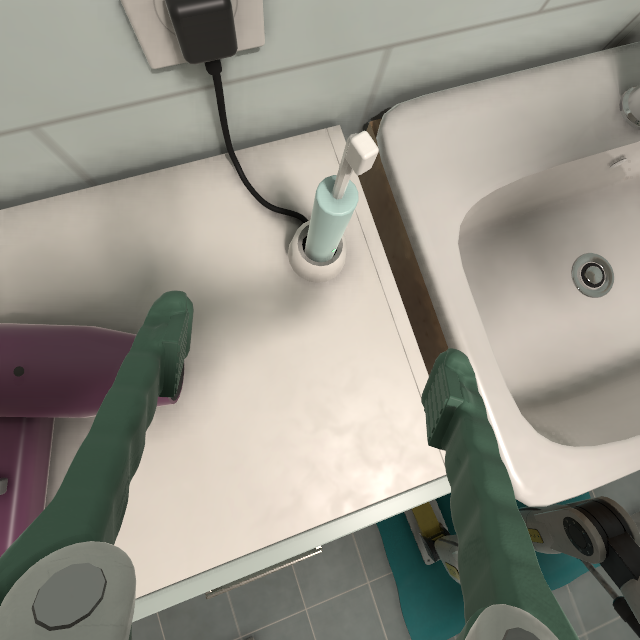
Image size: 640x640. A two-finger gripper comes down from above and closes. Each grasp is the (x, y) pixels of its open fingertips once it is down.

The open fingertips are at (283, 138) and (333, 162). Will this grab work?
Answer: No

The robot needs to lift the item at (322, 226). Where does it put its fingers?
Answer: [[319, 166], [382, 188]]

